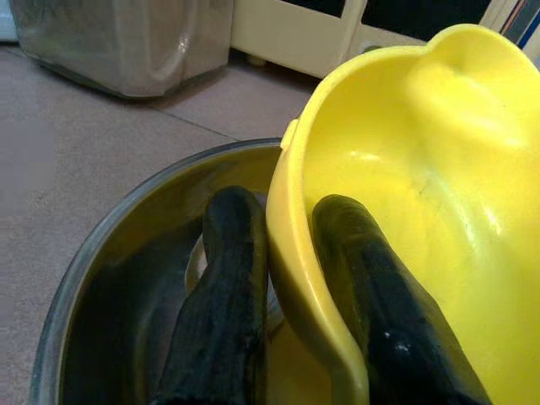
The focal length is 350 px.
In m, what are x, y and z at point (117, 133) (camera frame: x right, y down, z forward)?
(-0.095, -0.042, 0.209)

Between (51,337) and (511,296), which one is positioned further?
(511,296)

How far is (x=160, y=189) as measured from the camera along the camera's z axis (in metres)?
0.142

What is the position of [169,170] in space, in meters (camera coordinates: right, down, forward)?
(-0.046, -0.014, 0.153)

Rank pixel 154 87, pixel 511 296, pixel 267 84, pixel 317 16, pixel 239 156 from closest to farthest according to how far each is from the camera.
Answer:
pixel 511 296, pixel 239 156, pixel 154 87, pixel 317 16, pixel 267 84

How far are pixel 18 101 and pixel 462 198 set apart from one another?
256mm

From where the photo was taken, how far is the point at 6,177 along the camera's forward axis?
16.5 centimetres

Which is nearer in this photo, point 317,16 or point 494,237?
point 494,237

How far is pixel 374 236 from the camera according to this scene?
2.94 inches

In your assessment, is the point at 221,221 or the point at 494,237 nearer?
the point at 221,221

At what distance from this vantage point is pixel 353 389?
0.055 m

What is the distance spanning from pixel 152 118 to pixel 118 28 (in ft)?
0.186

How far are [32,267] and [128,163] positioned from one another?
0.246ft

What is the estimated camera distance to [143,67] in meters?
0.206

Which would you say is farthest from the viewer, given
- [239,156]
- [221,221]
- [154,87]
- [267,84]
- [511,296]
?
[267,84]

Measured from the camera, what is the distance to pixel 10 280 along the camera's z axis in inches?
5.02

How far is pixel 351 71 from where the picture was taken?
95mm

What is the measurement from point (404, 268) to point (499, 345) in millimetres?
85

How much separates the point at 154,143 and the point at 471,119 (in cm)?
16.8

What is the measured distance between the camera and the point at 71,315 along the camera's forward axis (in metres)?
0.099

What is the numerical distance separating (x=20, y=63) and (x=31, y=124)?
0.083m

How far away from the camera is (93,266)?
0.111 m

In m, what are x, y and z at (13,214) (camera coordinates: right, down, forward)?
(-0.114, 0.006, 0.150)
